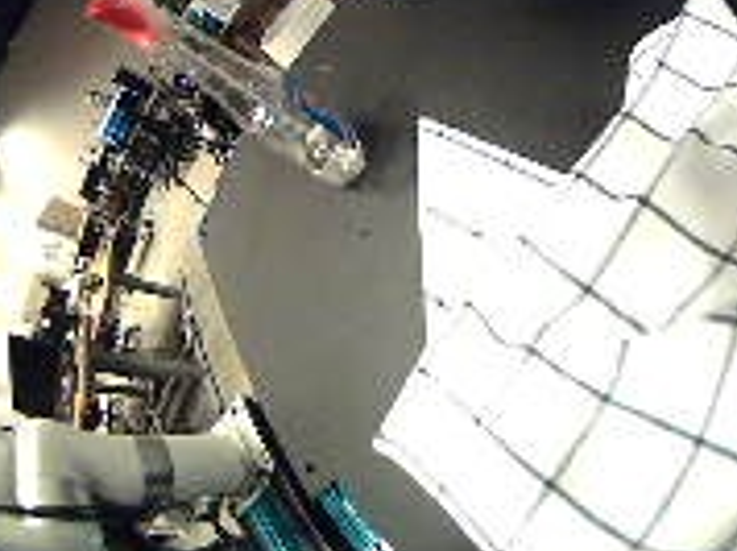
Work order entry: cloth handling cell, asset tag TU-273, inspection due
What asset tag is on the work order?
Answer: The asset tag is TU-273.
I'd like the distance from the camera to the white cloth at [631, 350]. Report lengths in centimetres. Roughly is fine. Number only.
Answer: 12
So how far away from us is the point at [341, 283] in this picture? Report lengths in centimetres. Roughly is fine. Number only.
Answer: 29
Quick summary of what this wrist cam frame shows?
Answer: A white cloth with dark grid lines lies on a grey surface, with a cluttered strip of dark parts and wiring, a clear plastic item and a pale cylindrical arm-like part on the left.
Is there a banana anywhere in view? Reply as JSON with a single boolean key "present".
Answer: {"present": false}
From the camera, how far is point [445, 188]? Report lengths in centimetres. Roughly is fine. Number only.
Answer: 22
